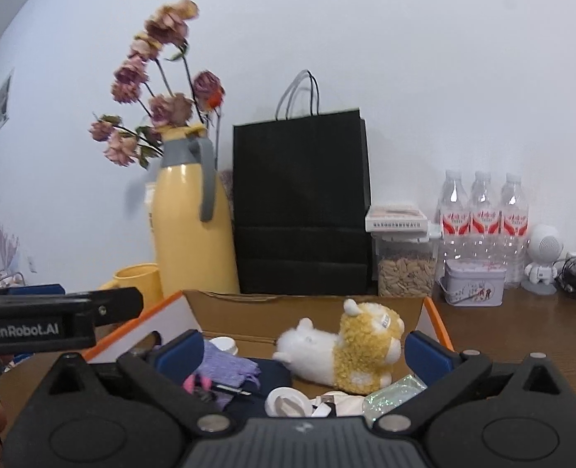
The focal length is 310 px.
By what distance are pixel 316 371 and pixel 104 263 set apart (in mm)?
938

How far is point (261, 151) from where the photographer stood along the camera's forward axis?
0.56 metres

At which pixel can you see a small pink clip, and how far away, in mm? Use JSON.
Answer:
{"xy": [197, 384], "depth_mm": 219}

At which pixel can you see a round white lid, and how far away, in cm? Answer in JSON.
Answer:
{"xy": [286, 404], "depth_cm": 23.4}

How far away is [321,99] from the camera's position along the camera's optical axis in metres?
0.60

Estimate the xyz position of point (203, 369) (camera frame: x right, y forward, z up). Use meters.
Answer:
(-0.079, 0.256, -0.123)

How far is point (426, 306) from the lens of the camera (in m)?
0.32

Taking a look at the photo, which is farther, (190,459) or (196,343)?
(196,343)

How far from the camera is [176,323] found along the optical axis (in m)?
0.38

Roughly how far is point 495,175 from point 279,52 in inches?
20.81

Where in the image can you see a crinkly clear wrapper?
(392, 396)

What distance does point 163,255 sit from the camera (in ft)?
1.58

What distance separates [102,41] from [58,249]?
0.85 metres

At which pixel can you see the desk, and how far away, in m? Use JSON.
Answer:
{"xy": [533, 334], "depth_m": 0.318}

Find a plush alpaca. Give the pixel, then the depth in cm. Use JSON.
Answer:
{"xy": [346, 355], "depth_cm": 24.9}

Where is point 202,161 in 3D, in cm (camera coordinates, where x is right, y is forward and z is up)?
(-12.2, 42.5, 10.5)

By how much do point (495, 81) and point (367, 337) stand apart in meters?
0.59

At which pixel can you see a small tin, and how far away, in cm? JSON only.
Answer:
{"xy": [475, 288], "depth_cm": 43.3}

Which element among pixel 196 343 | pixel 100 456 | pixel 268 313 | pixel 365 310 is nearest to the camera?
pixel 100 456

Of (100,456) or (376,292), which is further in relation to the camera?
(376,292)

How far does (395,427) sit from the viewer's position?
50 millimetres

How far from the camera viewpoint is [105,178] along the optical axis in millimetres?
864

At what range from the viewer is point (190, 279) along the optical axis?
0.47 metres
